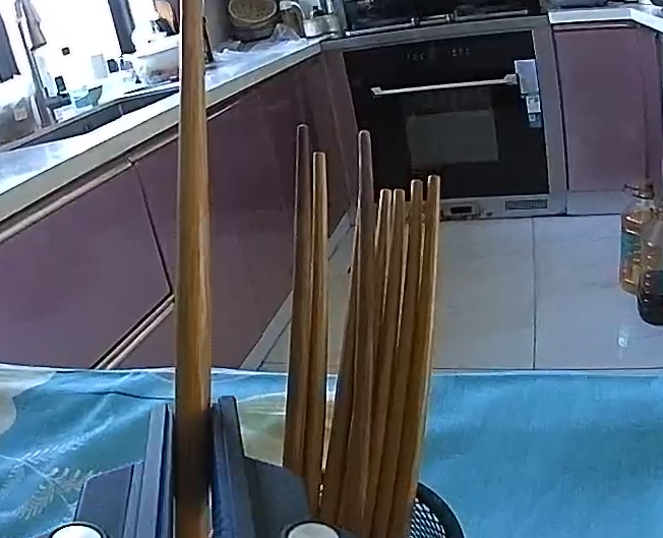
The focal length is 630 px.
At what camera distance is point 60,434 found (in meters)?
0.409

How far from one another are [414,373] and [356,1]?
2456 mm

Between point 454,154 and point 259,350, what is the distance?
3.914ft

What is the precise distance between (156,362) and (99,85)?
1076mm

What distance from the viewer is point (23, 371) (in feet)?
1.580

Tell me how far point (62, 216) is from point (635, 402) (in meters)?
0.944

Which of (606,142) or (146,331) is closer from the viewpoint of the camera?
(146,331)

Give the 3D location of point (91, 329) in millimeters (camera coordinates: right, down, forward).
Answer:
(-433, 111, 1071)

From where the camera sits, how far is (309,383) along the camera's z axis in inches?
8.61

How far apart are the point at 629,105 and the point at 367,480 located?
2.355 m

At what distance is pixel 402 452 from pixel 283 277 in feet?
5.887

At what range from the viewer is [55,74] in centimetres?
167.5

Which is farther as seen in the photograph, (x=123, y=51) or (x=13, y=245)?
(x=123, y=51)

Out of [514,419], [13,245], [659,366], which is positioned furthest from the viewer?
[659,366]

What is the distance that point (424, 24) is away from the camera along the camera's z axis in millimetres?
2263

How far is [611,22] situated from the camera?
6.638 feet

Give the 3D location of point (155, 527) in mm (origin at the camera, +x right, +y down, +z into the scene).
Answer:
(-24, 37, 82)

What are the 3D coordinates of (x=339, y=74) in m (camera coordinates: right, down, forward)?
(0.051, -0.769, 2.421)

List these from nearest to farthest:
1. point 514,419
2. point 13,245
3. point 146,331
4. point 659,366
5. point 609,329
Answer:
point 514,419 → point 13,245 → point 146,331 → point 659,366 → point 609,329

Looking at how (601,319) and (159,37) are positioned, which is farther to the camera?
(159,37)

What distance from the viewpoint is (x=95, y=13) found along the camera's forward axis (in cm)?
219.4

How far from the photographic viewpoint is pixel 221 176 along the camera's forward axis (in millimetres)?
1607

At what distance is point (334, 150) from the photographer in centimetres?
252.6
